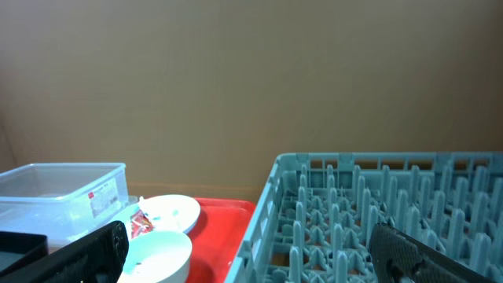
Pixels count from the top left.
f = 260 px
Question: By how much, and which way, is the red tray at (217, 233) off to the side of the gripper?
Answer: I need to move sideways to line up with the red tray at (217, 233), and the move is 0.062m to the left.

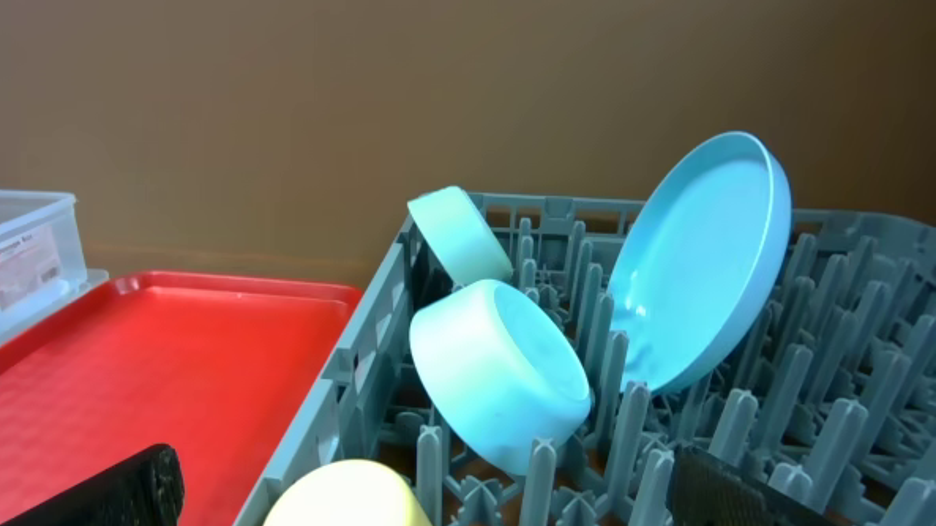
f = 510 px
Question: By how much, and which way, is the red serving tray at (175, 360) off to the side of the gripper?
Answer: I need to move sideways to line up with the red serving tray at (175, 360), and the move is 0.220m to the left.

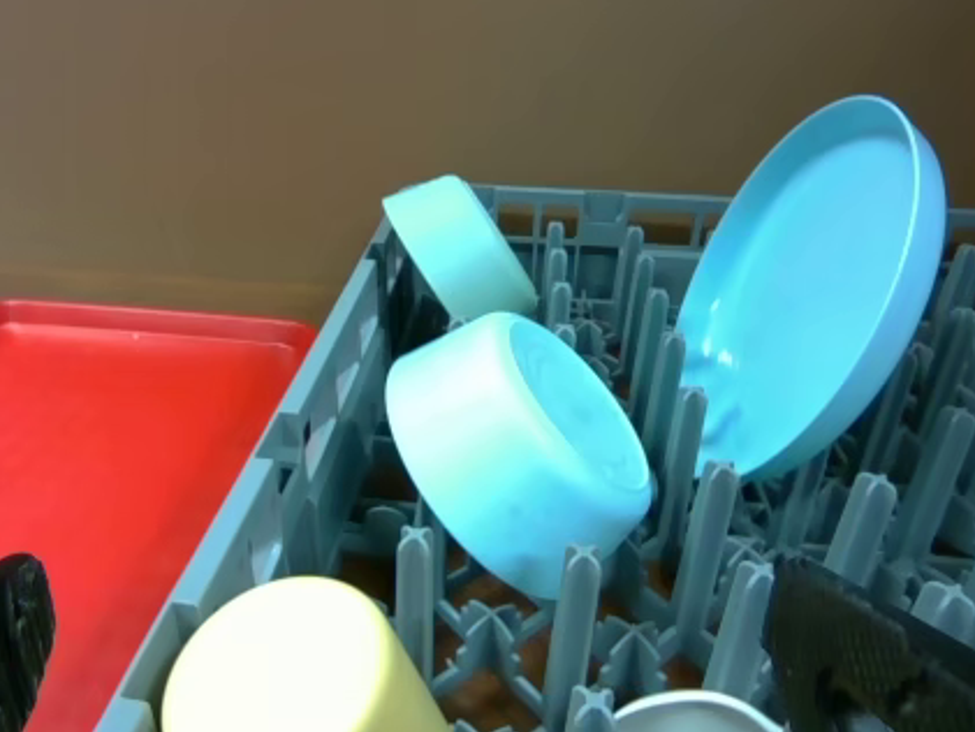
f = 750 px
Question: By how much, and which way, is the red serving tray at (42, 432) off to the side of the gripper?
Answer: I need to move sideways to line up with the red serving tray at (42, 432), and the move is 0.220m to the left.

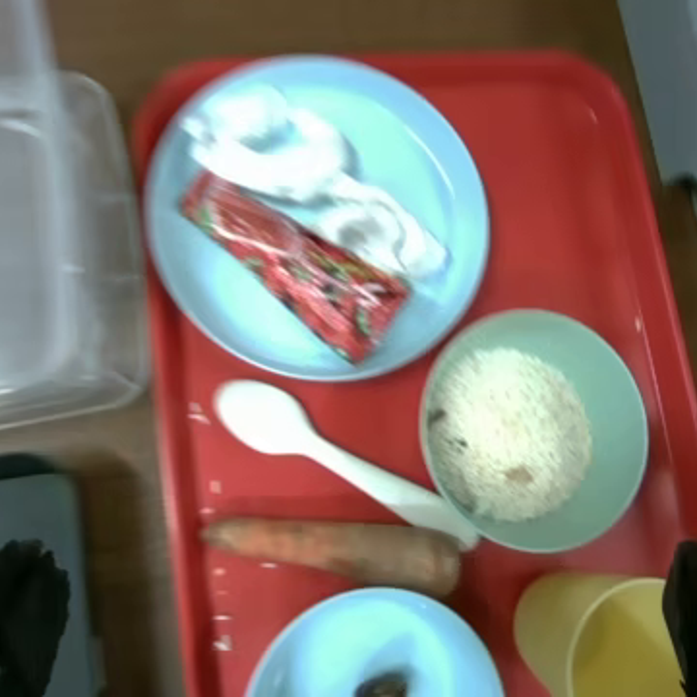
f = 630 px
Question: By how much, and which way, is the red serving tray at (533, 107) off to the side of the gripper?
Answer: I need to move sideways to line up with the red serving tray at (533, 107), and the move is 0.106m to the right.

